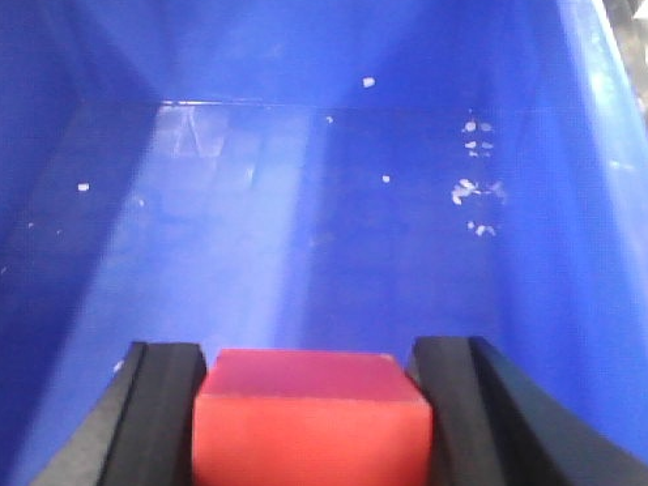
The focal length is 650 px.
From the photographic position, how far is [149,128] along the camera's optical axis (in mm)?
492

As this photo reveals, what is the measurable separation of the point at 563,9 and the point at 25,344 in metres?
0.331

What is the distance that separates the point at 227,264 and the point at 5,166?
16.1 cm

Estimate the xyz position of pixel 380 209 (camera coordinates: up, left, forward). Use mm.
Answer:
(22, -38, 432)

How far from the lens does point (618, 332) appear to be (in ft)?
0.663

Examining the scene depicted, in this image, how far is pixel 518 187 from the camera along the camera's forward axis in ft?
1.213

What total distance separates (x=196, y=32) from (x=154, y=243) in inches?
6.24

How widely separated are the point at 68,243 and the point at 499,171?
286 mm

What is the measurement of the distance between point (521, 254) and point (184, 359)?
11.28 inches

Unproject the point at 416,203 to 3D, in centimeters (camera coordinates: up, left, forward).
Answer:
(2.7, -6.1, 43.5)

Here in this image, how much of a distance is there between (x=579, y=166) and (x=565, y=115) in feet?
0.103

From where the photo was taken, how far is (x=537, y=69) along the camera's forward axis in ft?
1.059

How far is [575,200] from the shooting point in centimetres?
25.1

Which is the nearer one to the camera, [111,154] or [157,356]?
[157,356]

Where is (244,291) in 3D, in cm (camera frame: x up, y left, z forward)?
(-3.0, 4.8, 39.4)

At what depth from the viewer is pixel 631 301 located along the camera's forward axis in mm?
190

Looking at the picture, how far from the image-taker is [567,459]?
0.254 feet

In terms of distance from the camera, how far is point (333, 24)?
444 mm

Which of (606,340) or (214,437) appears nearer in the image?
(214,437)

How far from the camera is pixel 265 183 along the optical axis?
1.481 feet

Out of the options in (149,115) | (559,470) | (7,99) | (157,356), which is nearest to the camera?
(559,470)

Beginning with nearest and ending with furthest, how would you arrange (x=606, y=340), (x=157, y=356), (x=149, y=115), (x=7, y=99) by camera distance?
(x=157, y=356)
(x=606, y=340)
(x=7, y=99)
(x=149, y=115)

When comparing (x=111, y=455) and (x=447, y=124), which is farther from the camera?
(x=447, y=124)
